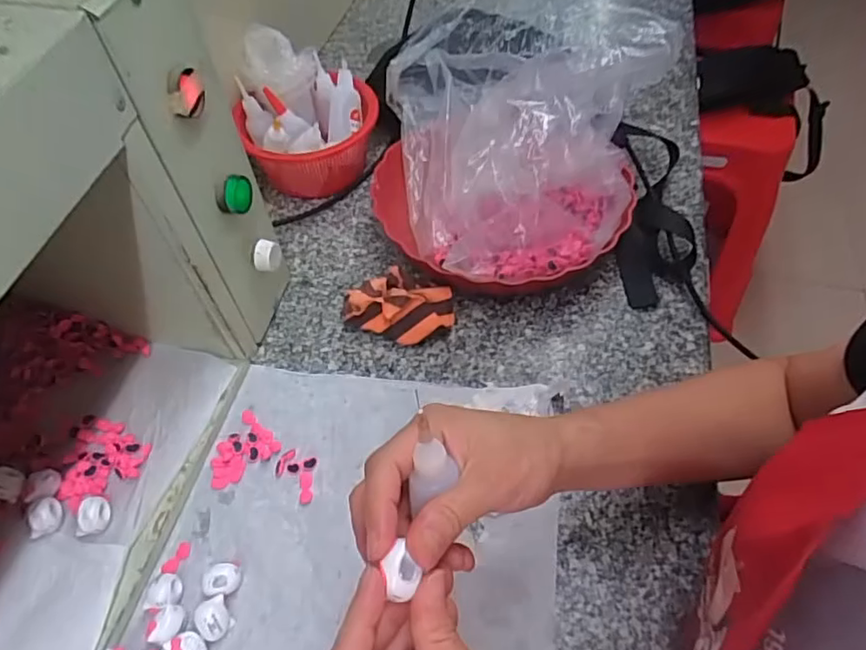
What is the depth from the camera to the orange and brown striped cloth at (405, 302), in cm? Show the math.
Edges: (348, 291), (453, 326)
Actual size across the view ≈ 10.0 cm
Size in the image = √((453 - 348)² + (326 - 291)²) = 111 px
Focal length ≈ 580 px
Depth = focal length · actual size / size in the image = 580 · 10.0 / 111 = 52.3 cm
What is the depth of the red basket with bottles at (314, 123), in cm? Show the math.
Edges: (279, 31), (279, 192)
Actual size across the view ≈ 16.8 cm
Size in the image = 192 - 31 = 161 px
Depth = focal length · actual size / size in the image = 580 · 16.8 / 161 = 60.5 cm
